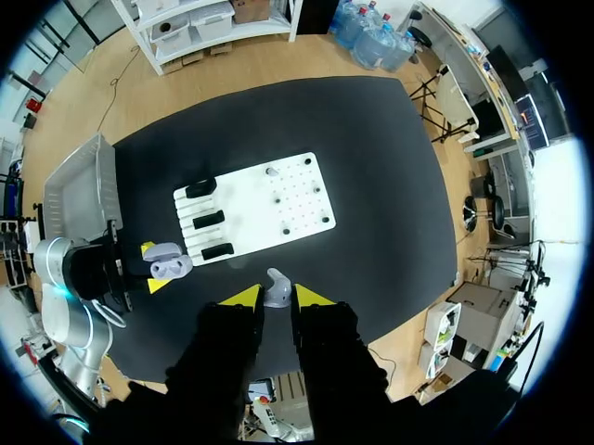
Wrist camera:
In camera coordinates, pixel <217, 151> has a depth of 371 millimeters.
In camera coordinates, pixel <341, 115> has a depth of 400 millimeters.
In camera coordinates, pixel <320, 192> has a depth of 380 millimeters.
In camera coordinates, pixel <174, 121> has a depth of 361 millimeters.
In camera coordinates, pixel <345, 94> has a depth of 404 millimeters.
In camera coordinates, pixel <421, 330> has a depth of 1210 millimeters.
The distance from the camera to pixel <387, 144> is 411 millimeters.
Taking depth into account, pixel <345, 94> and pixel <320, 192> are 272 millimeters apart.
